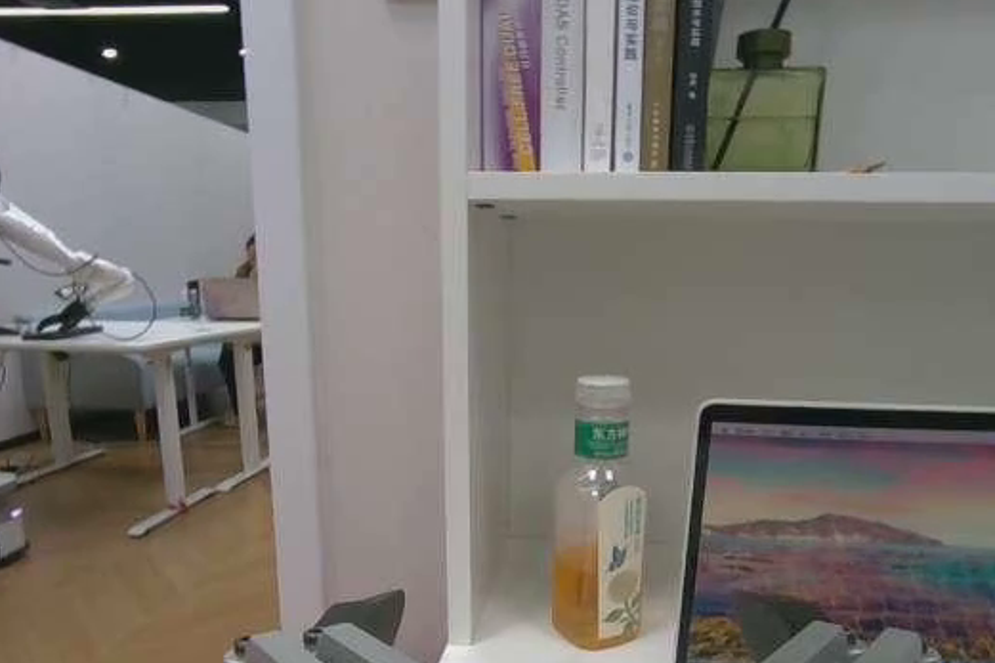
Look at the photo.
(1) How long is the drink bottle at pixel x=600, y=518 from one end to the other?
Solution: 0.205m
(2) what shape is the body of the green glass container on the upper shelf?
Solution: boxy and rectangular
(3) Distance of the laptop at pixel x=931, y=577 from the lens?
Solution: 0.455m
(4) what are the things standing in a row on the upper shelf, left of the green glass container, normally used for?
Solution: they're books, so they're normally used for reading.
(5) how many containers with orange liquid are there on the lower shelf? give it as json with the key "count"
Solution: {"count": 1}
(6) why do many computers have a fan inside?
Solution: it blows hot air away so the parts don't overheat.
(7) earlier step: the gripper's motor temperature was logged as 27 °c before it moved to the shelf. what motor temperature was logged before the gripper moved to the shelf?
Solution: 27 °c
